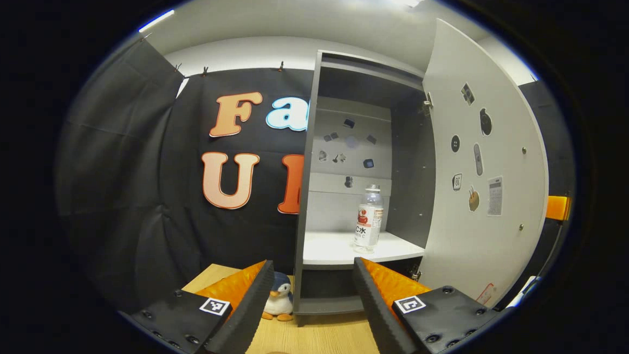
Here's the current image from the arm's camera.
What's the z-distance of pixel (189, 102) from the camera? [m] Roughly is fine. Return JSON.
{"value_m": 0.75}
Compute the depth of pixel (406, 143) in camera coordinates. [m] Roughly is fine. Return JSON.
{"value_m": 0.56}
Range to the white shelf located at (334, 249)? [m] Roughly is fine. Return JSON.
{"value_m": 0.41}
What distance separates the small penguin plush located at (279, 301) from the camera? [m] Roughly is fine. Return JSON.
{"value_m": 0.39}
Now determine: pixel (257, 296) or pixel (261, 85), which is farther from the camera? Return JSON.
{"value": "pixel (261, 85)"}
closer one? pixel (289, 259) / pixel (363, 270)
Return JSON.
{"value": "pixel (363, 270)"}
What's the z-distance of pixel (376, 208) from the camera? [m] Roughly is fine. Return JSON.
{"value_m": 0.39}
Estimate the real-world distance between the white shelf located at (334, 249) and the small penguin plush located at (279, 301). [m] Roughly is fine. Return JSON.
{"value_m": 0.27}
